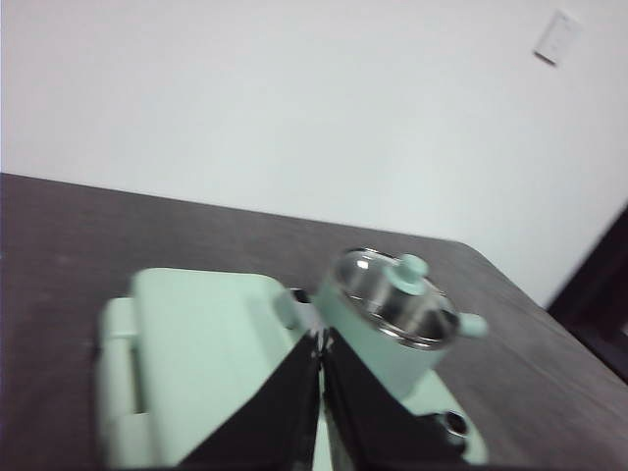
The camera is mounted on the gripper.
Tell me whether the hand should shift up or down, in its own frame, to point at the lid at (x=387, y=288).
down
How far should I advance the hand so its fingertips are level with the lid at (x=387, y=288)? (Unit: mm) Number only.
321
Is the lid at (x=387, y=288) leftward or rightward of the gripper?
right
